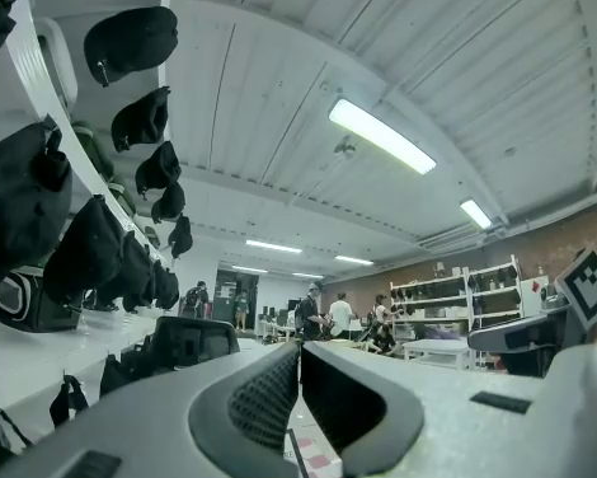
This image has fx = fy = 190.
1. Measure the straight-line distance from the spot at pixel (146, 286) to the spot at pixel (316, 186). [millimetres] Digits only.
2403
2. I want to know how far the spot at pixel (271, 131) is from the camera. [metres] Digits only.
1.837
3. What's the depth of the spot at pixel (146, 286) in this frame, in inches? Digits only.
25.6
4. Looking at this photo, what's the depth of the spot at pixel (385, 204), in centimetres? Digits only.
295.3
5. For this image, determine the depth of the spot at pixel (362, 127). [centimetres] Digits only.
134.2
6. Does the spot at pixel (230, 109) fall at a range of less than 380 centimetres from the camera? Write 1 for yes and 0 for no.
1
